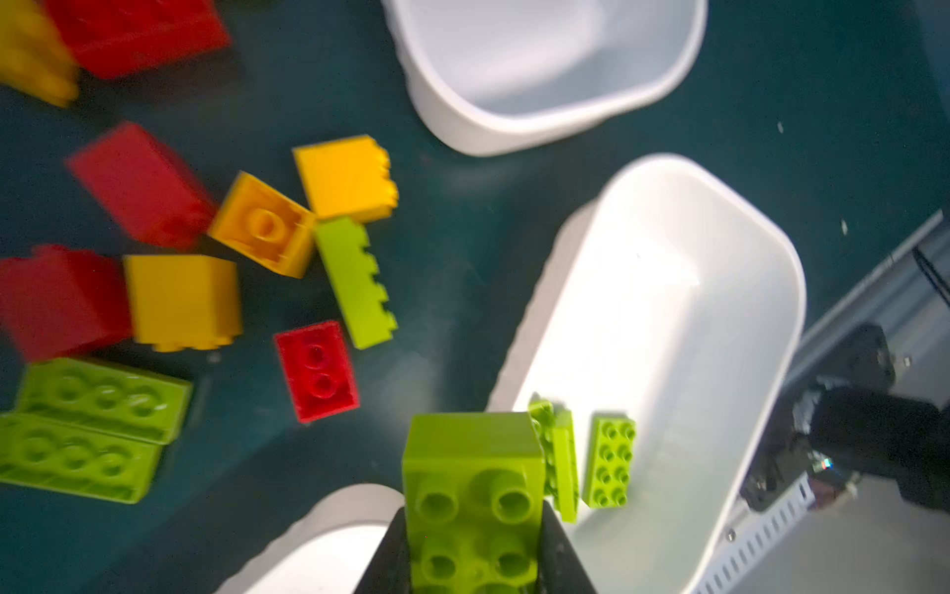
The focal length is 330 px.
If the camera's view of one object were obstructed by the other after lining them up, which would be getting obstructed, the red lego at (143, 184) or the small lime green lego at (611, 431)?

The small lime green lego.

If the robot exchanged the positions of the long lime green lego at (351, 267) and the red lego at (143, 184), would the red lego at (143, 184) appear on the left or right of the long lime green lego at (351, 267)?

Right.

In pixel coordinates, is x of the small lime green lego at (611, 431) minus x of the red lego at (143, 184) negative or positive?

Positive.

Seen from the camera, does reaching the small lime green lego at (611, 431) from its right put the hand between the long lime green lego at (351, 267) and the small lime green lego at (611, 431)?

No.

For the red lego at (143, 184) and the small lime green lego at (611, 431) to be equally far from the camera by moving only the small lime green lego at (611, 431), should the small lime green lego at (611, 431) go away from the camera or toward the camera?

Toward the camera.

